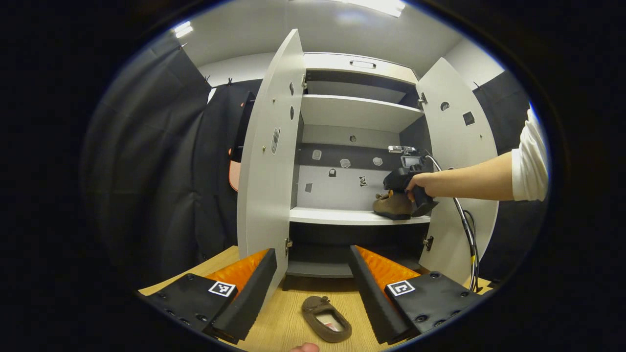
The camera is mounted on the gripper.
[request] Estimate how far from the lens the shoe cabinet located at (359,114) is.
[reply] 0.639 m.
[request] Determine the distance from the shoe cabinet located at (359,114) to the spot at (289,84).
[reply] 0.413 m.
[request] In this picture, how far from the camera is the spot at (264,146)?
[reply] 0.250 m.
